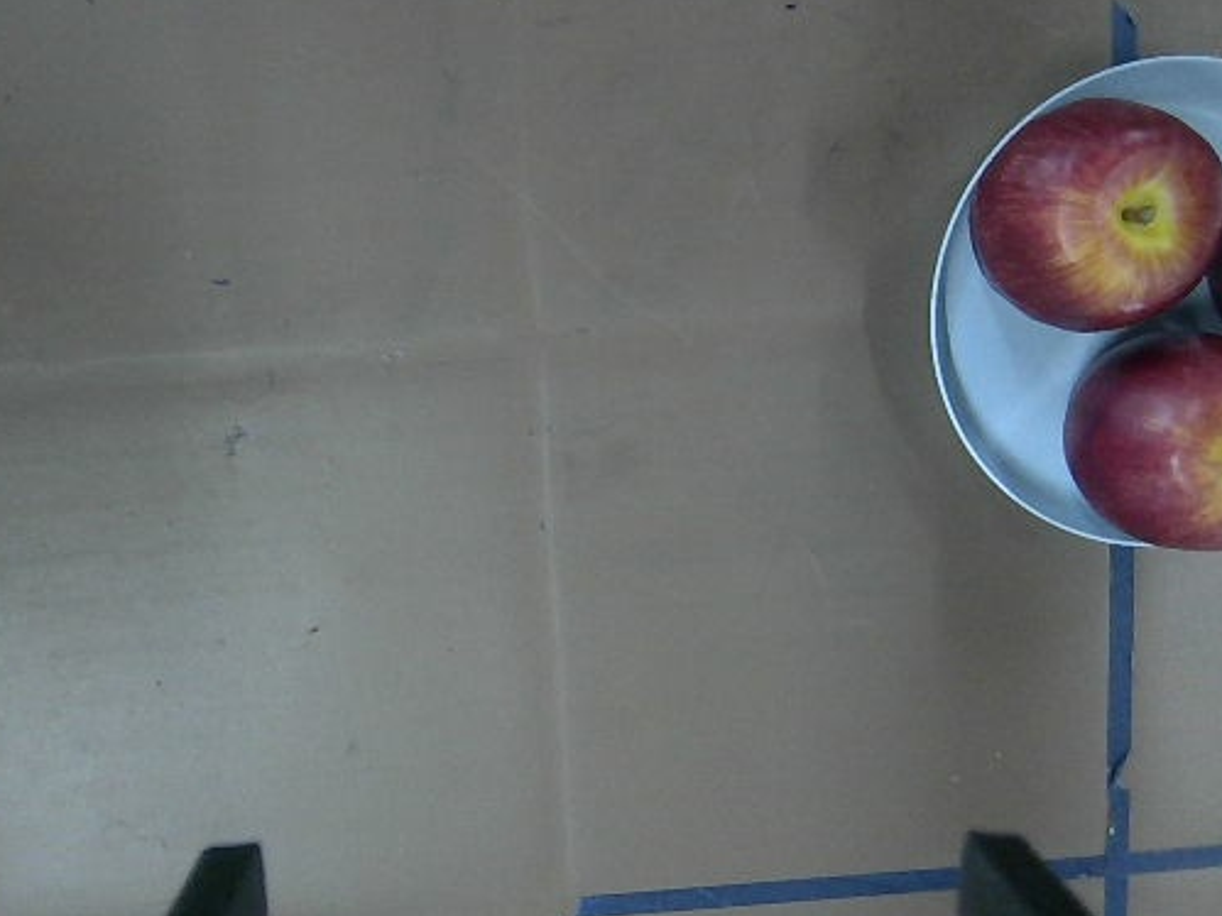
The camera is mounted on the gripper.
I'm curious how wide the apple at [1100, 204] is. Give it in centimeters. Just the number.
7.8
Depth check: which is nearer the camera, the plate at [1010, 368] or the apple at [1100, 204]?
apple
